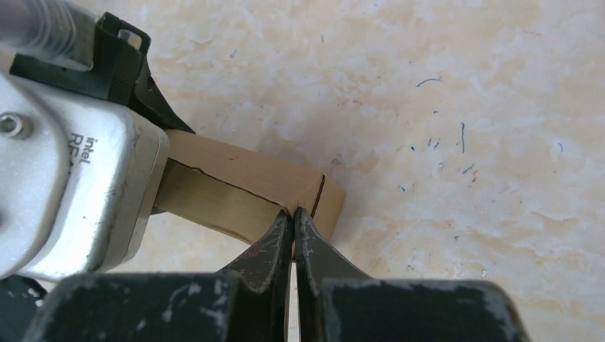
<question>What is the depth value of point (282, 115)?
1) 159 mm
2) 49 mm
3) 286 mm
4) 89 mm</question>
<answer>3</answer>
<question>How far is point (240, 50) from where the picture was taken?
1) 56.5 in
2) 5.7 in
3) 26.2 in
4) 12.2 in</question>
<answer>4</answer>
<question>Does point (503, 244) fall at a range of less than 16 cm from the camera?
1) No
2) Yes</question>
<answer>1</answer>
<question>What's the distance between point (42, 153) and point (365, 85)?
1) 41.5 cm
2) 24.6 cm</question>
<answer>2</answer>
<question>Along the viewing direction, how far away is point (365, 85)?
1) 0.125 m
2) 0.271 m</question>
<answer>2</answer>
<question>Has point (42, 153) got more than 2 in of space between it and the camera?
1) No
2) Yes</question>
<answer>2</answer>
